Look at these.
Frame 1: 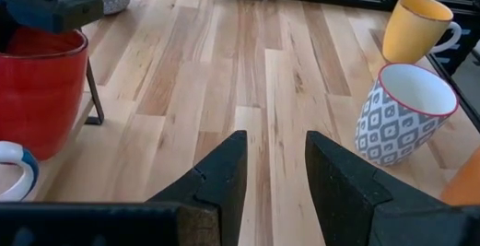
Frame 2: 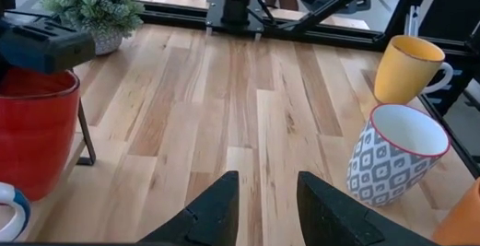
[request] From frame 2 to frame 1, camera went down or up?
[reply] down
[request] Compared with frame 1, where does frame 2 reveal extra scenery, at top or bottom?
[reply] top
